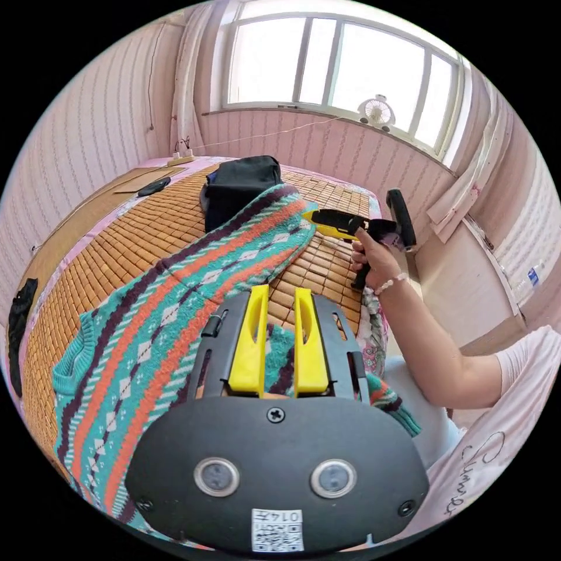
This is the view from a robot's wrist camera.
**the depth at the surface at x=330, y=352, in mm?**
Depth: 73 mm.

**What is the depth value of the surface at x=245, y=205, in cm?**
Looks like 36.5 cm.

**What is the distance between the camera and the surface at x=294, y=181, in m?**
0.670 m or so.

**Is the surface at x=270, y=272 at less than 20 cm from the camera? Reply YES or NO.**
NO

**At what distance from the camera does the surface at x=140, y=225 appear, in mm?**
I'd estimate 397 mm.

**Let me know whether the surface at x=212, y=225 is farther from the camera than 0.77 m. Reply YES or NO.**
NO

